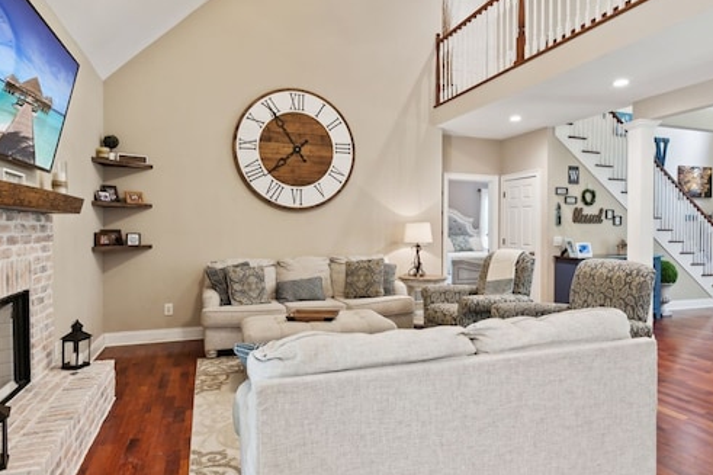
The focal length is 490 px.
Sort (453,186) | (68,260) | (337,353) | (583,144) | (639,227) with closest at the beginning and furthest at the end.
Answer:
1. (337,353)
2. (68,260)
3. (639,227)
4. (583,144)
5. (453,186)

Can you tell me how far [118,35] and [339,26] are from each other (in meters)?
2.49

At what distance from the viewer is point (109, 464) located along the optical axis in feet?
8.41

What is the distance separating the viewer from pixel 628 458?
172 cm

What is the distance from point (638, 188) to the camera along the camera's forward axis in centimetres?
493

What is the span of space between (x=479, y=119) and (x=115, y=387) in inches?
184

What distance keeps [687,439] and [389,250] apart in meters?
3.83

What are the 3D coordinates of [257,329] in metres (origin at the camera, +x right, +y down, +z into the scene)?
(-0.75, 0.70, 3.80)

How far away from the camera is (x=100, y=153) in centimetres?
464

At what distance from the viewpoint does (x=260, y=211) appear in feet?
18.1

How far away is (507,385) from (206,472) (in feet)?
5.30

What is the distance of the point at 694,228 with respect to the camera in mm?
7288

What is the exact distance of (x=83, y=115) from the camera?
13.9ft

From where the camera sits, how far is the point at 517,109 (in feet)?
17.4

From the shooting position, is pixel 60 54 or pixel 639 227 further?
pixel 639 227

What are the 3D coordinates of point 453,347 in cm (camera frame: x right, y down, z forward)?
(33, 37, 161)

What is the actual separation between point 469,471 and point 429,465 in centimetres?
15

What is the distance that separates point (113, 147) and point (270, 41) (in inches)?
81.0

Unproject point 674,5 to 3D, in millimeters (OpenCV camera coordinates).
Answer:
(2072, -1513, 3028)

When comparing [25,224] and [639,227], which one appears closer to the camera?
[25,224]

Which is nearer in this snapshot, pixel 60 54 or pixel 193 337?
pixel 60 54

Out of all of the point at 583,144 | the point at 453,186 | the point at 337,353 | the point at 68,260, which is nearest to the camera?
the point at 337,353

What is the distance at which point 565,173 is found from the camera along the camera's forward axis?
21.0ft
